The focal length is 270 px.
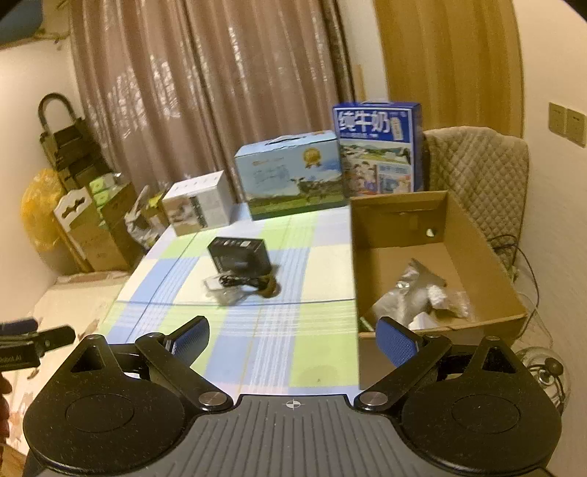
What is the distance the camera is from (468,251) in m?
0.418

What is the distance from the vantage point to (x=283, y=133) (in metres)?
1.593

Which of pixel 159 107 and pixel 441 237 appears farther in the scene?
pixel 159 107

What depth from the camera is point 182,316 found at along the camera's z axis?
1.771ft

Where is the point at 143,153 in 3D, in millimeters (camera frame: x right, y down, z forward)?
(-1066, -716, 1656)

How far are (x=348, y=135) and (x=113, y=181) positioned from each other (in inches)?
57.06

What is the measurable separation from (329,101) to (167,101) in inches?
40.54

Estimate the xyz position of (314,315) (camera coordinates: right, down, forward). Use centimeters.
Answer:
(3.9, 10.9, 48.7)

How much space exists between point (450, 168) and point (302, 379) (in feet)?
2.372

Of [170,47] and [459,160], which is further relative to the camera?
[170,47]

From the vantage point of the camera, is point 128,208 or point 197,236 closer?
point 197,236

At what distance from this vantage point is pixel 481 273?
1.208ft

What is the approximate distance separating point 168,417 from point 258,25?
1.763 meters

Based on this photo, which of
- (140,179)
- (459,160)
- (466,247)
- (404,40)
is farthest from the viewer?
(140,179)

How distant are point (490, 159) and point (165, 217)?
1424mm

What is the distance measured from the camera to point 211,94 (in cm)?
138.0

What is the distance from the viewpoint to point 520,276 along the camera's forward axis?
776 mm

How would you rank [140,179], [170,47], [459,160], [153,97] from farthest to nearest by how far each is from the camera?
[140,179] > [153,97] > [170,47] > [459,160]

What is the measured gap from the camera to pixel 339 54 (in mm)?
1209

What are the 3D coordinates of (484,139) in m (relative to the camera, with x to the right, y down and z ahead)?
(0.593, -0.354, 0.644)

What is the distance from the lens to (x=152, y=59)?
1252mm

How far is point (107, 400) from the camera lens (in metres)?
0.047

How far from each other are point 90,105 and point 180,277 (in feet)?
6.333
